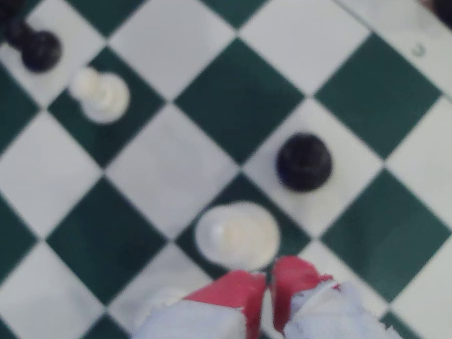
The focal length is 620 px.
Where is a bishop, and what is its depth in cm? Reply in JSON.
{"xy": [303, 162], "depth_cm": 19.8}
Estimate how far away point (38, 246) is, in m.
0.23
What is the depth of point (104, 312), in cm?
21.9
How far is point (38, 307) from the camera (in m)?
0.22
